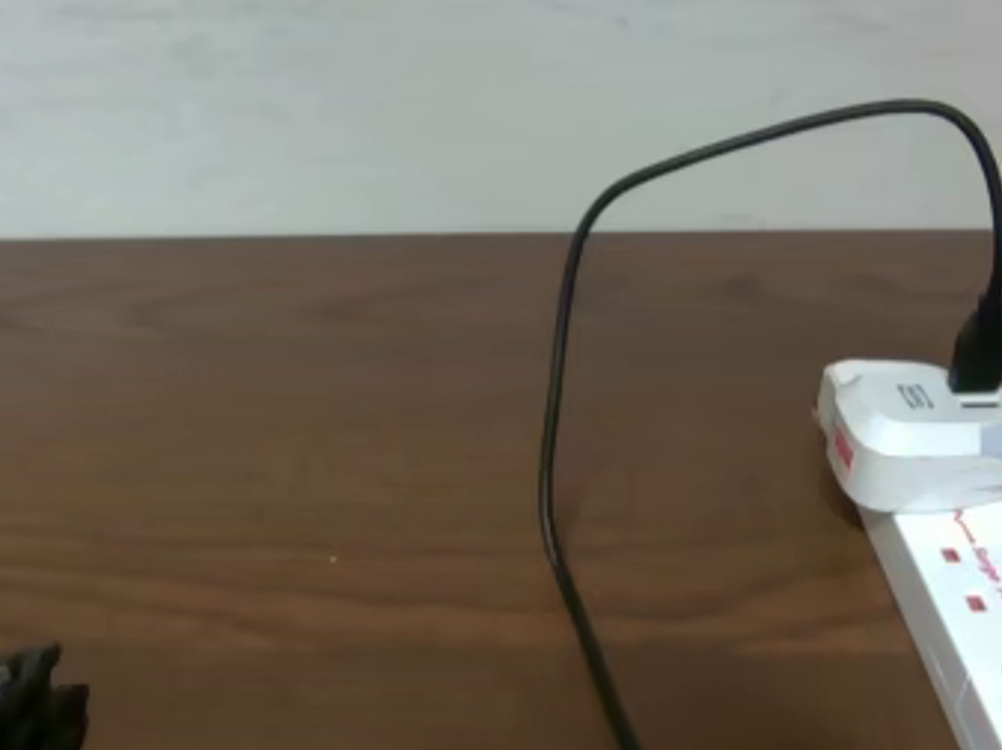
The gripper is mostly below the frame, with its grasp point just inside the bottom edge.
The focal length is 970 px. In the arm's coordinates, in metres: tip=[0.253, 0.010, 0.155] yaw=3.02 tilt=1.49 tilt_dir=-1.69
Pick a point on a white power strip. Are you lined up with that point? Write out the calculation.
White power strip: at (997, 578)
Where the gripper would land if lowered straight down: below the picture
Offset right in the picture ≈ 0.143 m
Offset up in the picture ≈ 0.172 m
Picture right, in the arm's axes = (cos(yaw), sin(yaw)) = (cos(3.02), sin(3.02)) = (-0.993, 0.121)
Picture up, in the arm's axes = (-sin(yaw), cos(yaw)) = (-0.121, -0.993)
Move = offset right × picture right + offset up × picture up = 0.143 × (-0.993, 0.121) + 0.172 × (-0.121, -0.993) = (-0.163, -0.153) m
Goal = tip + move = (0.253, 0.010) + (-0.163, -0.153) = (0.090, -0.143) m
Distance to move = √((-0.163)² + (-0.153)²) = 0.224 m
Lined up (within 0.02 m)? 0.224 ≥ 0.02, so no
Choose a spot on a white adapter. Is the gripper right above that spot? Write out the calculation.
White adapter: at (938, 450)
Where the gripper would land if lowered straight down: below the picture
Offset right in the picture ≈ 0.132 m
Offset up in the picture ≈ 0.205 m
Picture right, in the arm's axes = (cos(yaw), sin(yaw)) = (cos(3.02), sin(3.02)) = (-0.993, 0.121)
Picture up, in the arm's axes = (-sin(yaw), cos(yaw)) = (-0.121, -0.993)
Move = offset right × picture right + offset up × picture up = 0.132 × (-0.993, 0.121) + 0.205 × (-0.121, -0.993) = (-0.156, -0.188) m
Goal = tip + move = (0.253, 0.010) + (-0.156, -0.188) = (0.097, -0.178) m
Distance to move = √((-0.156)² + (-0.188)²) = 0.244 m
Lined up (within 0.02 m)? 0.244 ≥ 0.02, so no
